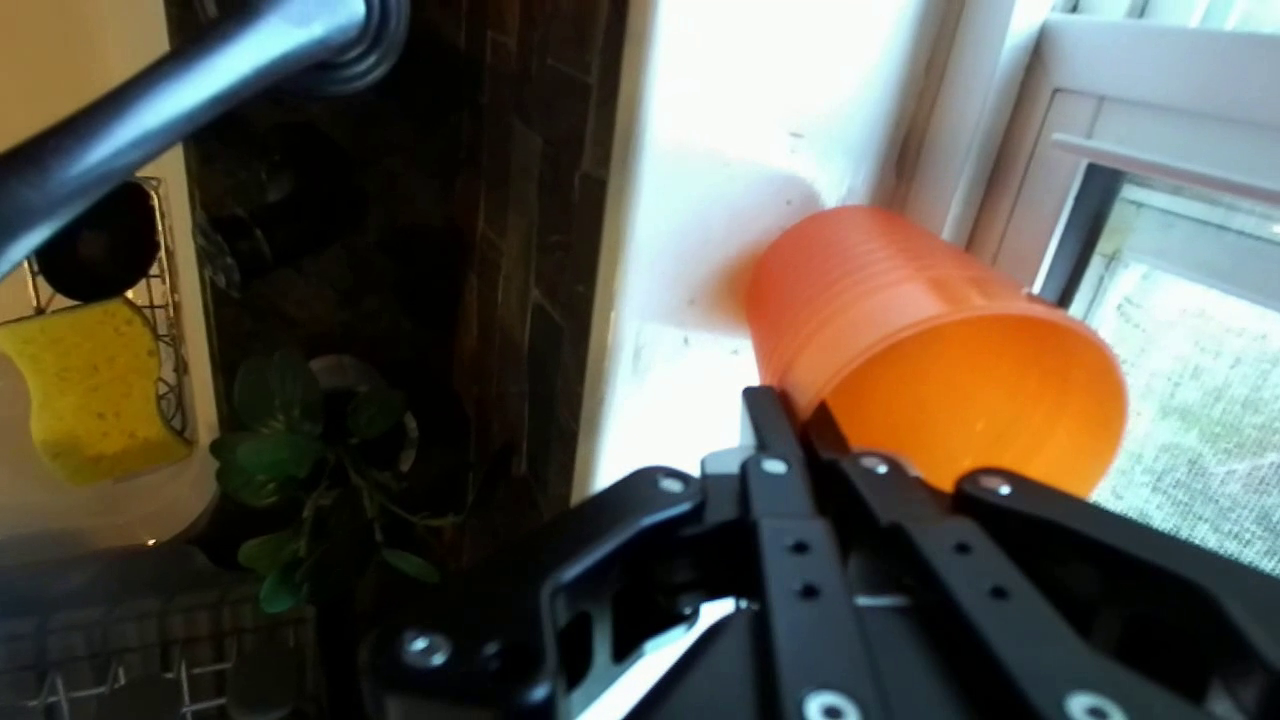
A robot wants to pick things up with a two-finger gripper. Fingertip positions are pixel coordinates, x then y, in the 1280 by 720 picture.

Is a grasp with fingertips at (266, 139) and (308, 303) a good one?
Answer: Yes

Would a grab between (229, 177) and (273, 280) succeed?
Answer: Yes

